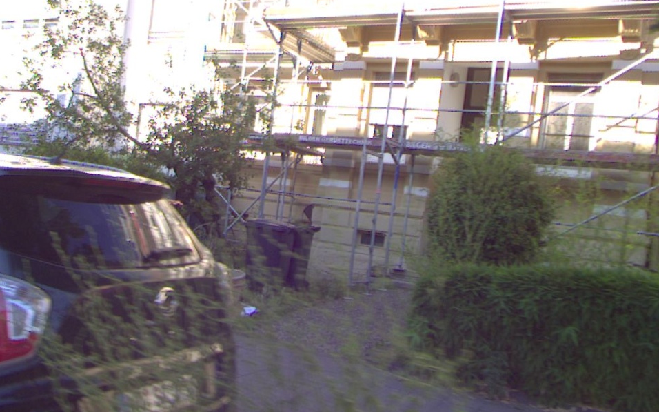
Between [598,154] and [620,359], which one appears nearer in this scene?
[620,359]

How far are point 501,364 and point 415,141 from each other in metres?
7.11

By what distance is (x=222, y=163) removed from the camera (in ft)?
32.2

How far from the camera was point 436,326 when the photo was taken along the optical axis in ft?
21.4

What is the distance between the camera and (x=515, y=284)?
630cm

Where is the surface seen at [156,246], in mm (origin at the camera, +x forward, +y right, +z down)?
(2855, -742, 167)

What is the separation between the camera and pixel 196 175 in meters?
9.52

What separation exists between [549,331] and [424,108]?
286 inches

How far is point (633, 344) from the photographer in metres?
5.78

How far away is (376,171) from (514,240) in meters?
5.88

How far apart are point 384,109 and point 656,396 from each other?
8.52 meters

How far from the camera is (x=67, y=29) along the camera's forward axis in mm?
8639

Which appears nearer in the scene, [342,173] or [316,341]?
[316,341]

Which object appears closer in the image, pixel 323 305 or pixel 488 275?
pixel 488 275

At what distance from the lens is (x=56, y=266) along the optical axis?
230 centimetres

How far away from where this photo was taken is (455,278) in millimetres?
6520

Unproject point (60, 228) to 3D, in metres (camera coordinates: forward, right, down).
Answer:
(2.59, -1.06, 0.09)

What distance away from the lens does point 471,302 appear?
638cm

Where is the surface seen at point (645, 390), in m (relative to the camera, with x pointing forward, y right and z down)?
(5.80, 2.53, 1.44)

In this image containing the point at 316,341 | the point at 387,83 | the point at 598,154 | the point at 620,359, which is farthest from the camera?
the point at 387,83

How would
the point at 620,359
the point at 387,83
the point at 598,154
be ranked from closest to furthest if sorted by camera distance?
the point at 620,359 < the point at 598,154 < the point at 387,83

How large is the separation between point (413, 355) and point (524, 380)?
38.6 inches

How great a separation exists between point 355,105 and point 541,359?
26.5ft
